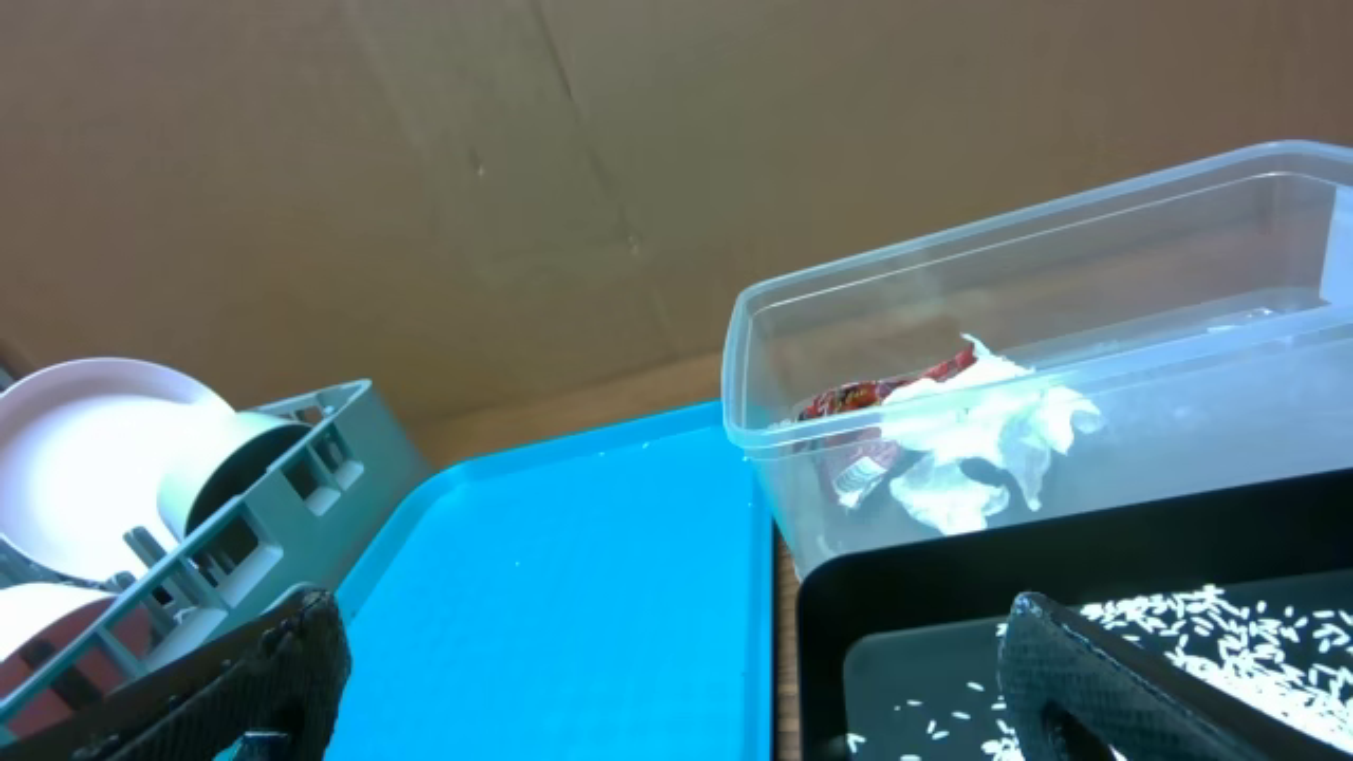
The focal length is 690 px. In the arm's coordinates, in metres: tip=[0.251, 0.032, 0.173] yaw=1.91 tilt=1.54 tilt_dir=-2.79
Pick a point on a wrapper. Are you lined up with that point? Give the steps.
Wrapper: at (929, 423)
Going straight down, the gripper lands: below the picture
Error right in the picture ≈ 0.075 m
Error up in the picture ≈ 0.171 m
Picture right, in the arm's axes = (cos(yaw), sin(yaw)) = (cos(1.91), sin(1.91)) = (-0.333, 0.943)
Picture up, in the arm's axes = (-sin(yaw), cos(yaw)) = (-0.943, -0.333)
Move = error right × picture right + error up × picture up = 0.075 × (-0.333, 0.943) + 0.171 × (-0.943, -0.333) = (-0.186, 0.014) m
New position = tip + move = (0.251, 0.032) + (-0.186, 0.014) = (0.065, 0.046) m
Length of the move = √((-0.186)² + 0.014²) = 0.187 m
Lined up (within 0.02 m)? 0.187 ≥ 0.02, so no
